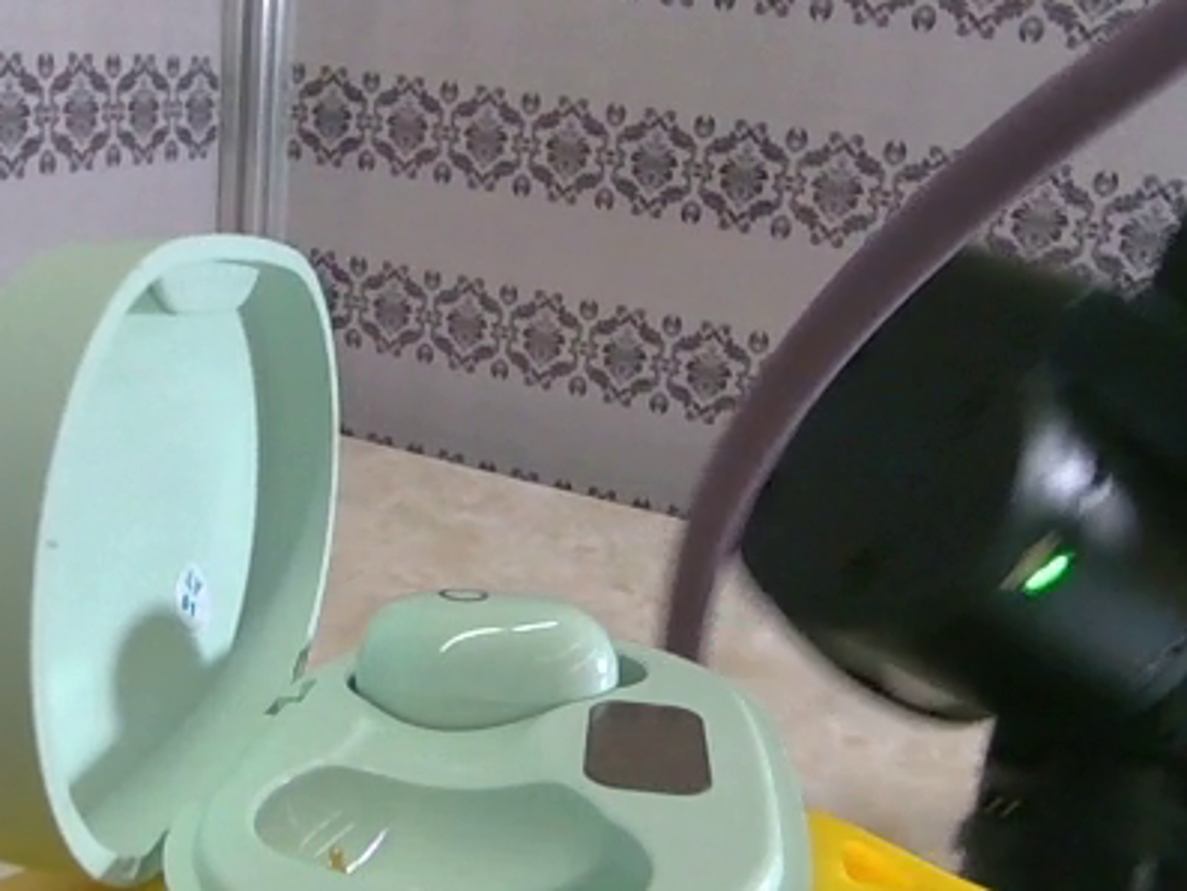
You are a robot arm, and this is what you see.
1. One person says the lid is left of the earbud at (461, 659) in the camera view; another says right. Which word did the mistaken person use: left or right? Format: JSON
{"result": "right"}
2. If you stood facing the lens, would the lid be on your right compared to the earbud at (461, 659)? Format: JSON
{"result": "yes"}
